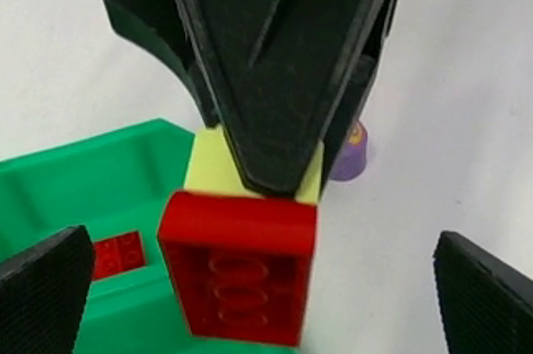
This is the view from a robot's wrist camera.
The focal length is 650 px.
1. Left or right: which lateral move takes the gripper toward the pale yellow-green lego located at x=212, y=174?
left
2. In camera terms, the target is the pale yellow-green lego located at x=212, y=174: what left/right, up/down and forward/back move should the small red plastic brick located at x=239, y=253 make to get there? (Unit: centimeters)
0.7 to the left, 1.7 up, 1.3 forward
